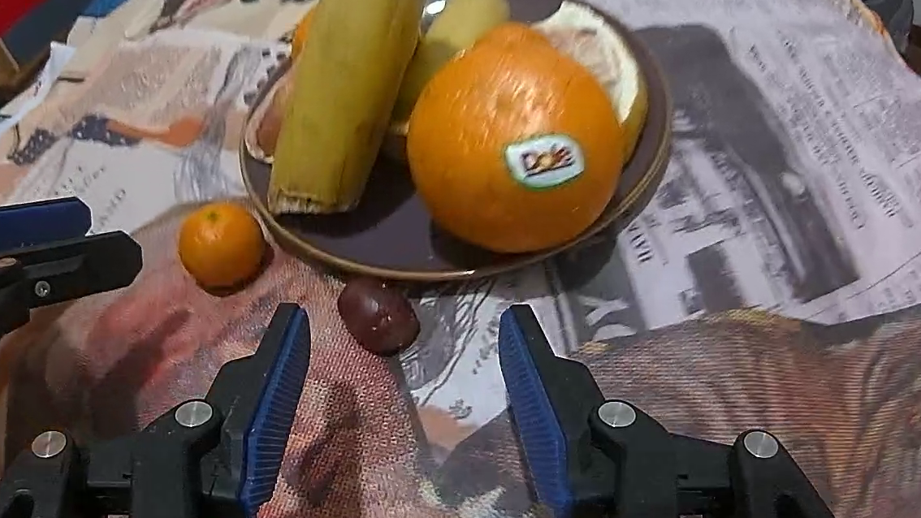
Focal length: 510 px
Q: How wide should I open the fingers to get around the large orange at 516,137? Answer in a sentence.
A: Side to side, the width of the large orange at 516,137 is about 6.4 cm.
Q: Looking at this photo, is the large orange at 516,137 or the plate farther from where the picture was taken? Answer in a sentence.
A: Of the large orange at 516,137 and the plate, the camera is farther from the plate.
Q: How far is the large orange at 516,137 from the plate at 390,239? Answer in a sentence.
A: The straight-line distance between the large orange at 516,137 and the plate at 390,239 is 7.1 cm.
